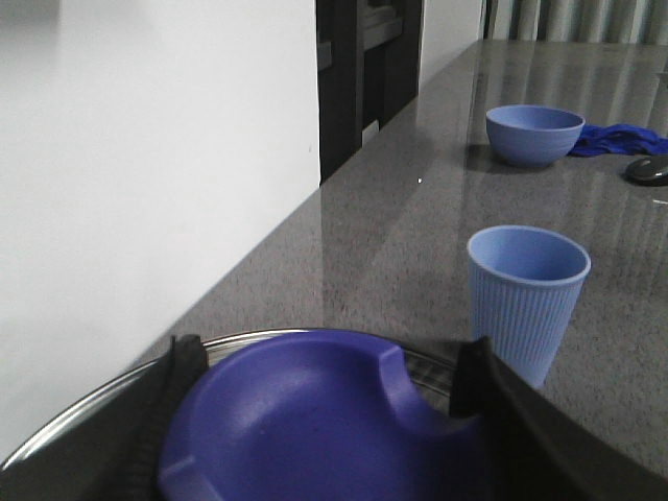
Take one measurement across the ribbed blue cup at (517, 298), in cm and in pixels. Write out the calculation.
True span ≈ 7.2 cm
Endpoints: (470, 279), (569, 320)
Span in pixels = √((569 - 470)² + (320 - 279)²) = 107 px
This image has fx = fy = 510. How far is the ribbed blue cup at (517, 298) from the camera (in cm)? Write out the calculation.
Depth = focal length × true span / span in pixels = 510 × 7.2 / 107 = 34.3 cm
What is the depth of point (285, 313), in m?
0.482
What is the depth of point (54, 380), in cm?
34.8
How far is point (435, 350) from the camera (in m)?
0.435
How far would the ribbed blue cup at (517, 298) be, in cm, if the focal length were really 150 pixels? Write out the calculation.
Depth = focal length × true span / span in pixels = 150 × 7.2 / 107 = 10.1 cm
